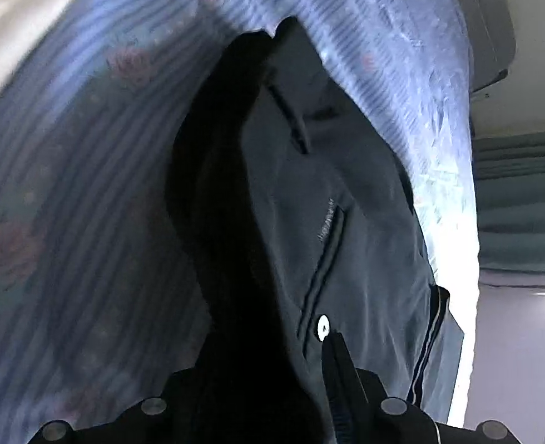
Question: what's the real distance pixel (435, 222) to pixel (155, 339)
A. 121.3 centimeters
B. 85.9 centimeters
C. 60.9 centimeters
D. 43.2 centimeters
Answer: D.

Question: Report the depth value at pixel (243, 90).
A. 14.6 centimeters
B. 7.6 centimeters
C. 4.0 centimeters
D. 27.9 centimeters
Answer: A.

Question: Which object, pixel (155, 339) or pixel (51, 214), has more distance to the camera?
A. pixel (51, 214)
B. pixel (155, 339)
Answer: B.

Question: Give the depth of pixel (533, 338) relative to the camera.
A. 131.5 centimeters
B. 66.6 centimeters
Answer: A.

